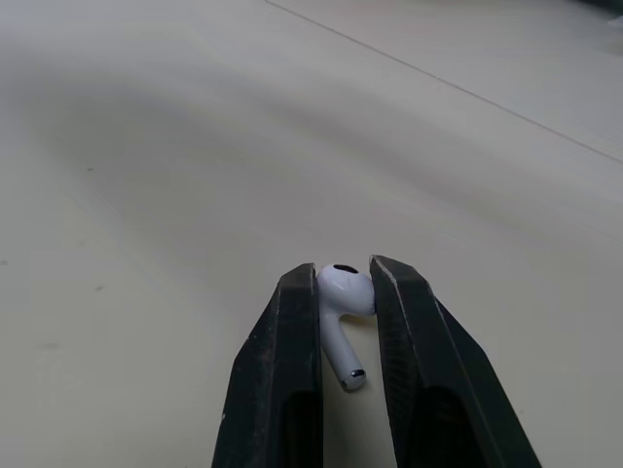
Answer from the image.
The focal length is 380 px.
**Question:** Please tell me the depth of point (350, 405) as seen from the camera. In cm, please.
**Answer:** 8.1 centimetres.

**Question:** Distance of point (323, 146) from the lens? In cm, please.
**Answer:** Around 14.8 centimetres.

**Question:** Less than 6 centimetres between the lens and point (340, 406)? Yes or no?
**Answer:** no

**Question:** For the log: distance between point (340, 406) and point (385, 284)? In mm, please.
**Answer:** About 28 millimetres apart.

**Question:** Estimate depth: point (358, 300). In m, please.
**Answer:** It's roughly 0.093 metres from the lens.

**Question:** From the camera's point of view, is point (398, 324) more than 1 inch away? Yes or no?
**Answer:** yes

